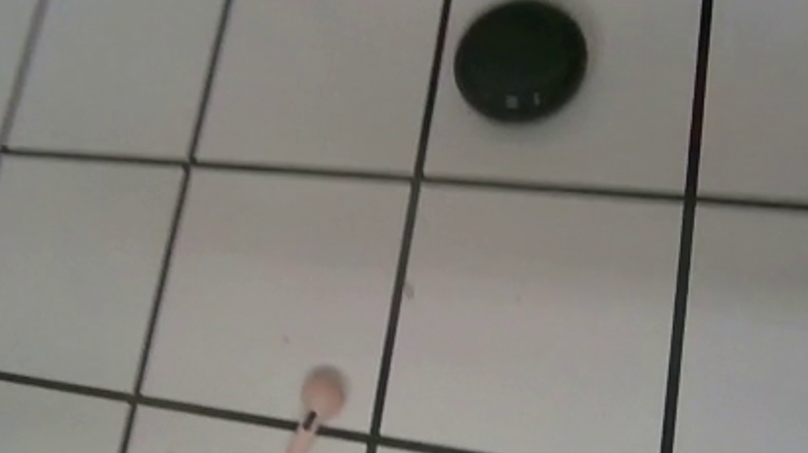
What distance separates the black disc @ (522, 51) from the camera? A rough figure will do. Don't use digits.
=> Twenty-eight centimetres.
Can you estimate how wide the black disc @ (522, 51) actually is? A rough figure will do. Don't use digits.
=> Five centimetres.
